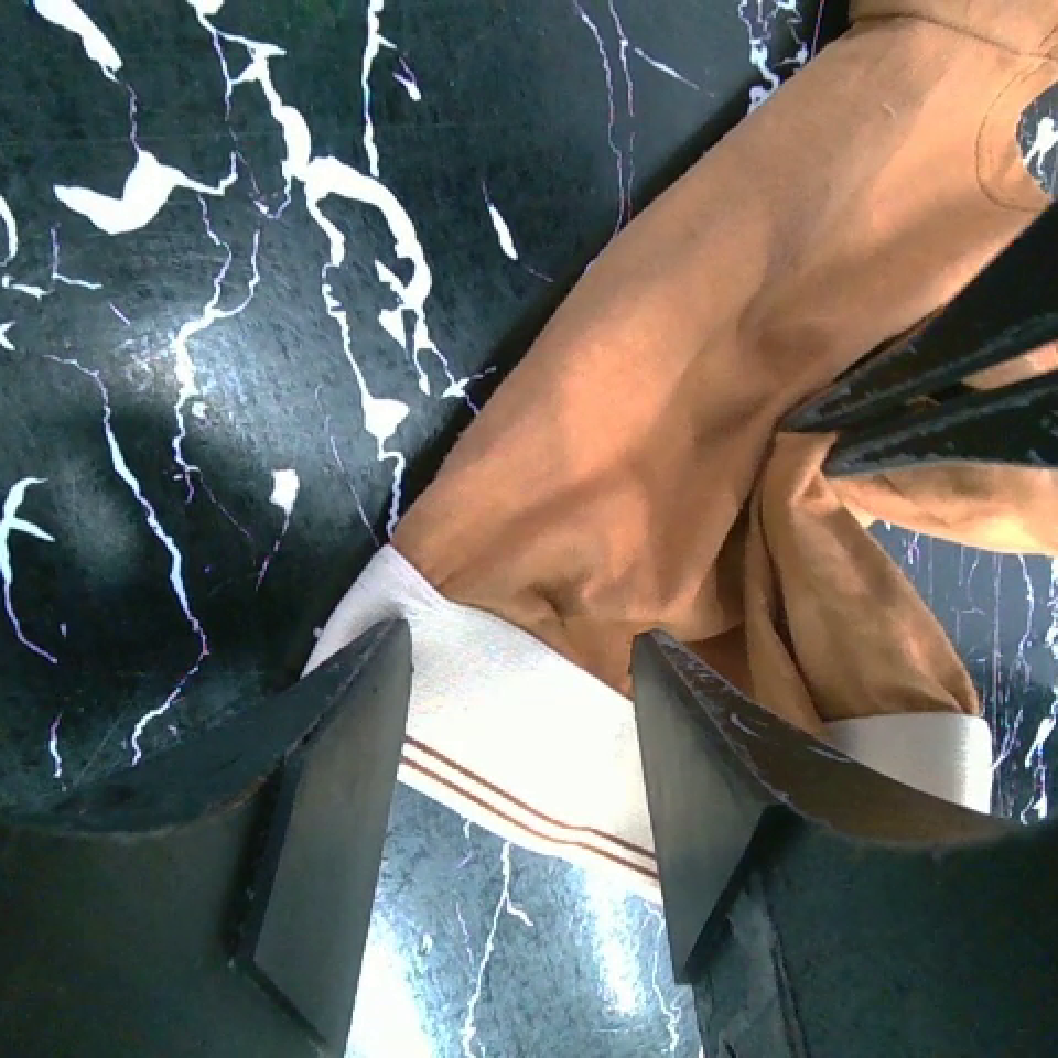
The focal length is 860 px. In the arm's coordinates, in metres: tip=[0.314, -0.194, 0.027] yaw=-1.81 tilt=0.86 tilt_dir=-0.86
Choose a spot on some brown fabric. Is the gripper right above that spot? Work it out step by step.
Brown fabric: pixel (620, 497)
Going straight down, the gripper lands at: (492, 638)
Offset right in the image ≈ 0.027 m
Offset up in the image ≈ 0.024 m
Image right, in the arm's axes = (cos(yaw), sin(yaw)) = (cos(-1.81), sin(-1.81)) = (-0.237, -0.972)
Image up, in the arm's axes = (-sin(yaw), cos(yaw)) = (0.972, -0.237)
Move = offset right · image right + offset up · image up = 0.027 · (-0.237, -0.972) + 0.024 · (0.972, -0.237) = (0.017, -0.032) m
Target = tip + move = (0.314, -0.194) + (0.017, -0.032) = (0.331, -0.226) m
Length of the move = √(0.017² + (-0.032)²) = 0.036 m
Lined up (within 0.02 m)? 0.036 ≥ 0.02, so no
